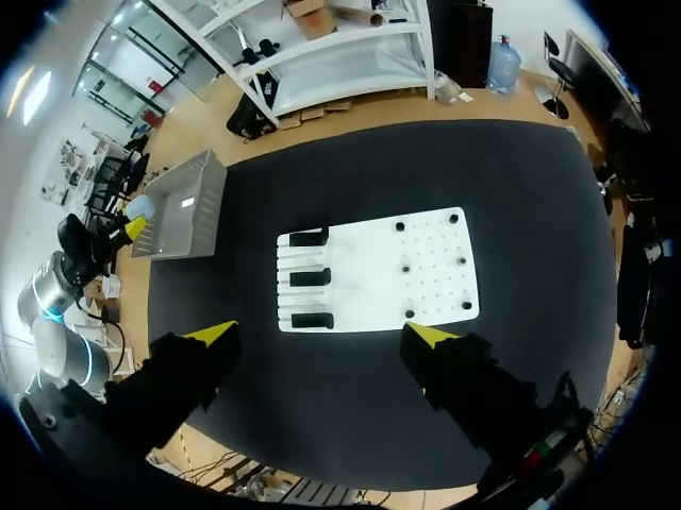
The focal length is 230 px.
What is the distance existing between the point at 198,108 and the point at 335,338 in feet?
10.662

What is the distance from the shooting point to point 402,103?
3.932 ft

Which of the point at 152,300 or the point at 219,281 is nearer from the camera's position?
the point at 219,281

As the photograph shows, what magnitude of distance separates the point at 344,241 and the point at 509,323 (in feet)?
0.914

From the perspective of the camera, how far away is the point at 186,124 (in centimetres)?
218.8

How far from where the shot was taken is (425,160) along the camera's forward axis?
1.056ft

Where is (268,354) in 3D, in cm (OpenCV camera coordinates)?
(-9.8, 17.7, 33.5)

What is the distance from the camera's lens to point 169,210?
541mm

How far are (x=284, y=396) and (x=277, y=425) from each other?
0.234 ft

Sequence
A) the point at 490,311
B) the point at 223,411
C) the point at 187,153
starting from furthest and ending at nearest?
the point at 187,153 → the point at 223,411 → the point at 490,311

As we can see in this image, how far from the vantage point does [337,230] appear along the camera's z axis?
0.340 meters

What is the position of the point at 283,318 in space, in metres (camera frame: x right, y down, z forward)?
(-0.069, 0.111, 0.337)

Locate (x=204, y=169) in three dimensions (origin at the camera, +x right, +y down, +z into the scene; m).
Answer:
(-0.253, -0.162, 0.394)

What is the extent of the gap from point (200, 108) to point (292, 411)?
3.238 metres

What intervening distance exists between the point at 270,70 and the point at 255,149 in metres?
0.743

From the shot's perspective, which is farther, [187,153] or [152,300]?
[187,153]

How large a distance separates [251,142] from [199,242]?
1.473 metres

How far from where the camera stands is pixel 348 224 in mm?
337

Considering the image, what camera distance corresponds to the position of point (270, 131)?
151.0cm

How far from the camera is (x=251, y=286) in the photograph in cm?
37.5

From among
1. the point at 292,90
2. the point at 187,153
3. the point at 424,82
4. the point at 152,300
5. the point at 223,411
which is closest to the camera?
the point at 223,411

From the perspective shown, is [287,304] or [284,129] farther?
[284,129]

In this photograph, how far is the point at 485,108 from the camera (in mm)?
984
